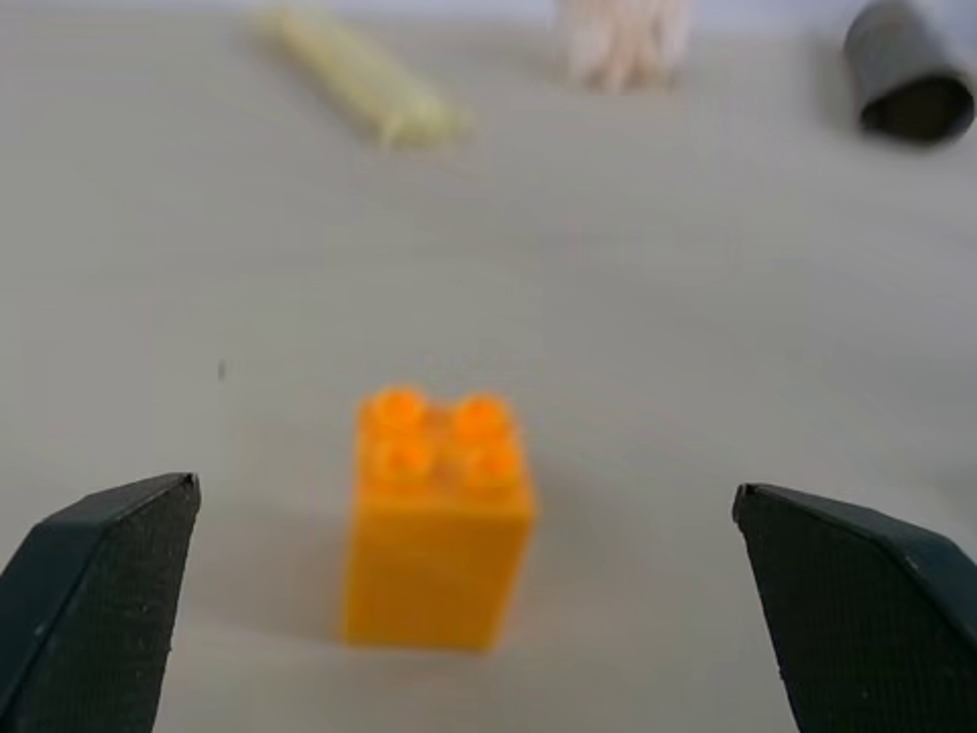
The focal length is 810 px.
Query: What's the grasp width for the orange-yellow cube?
Result: 3.1 cm
Query: How long do you think the orange-yellow cube is?
Result: 4.7 cm
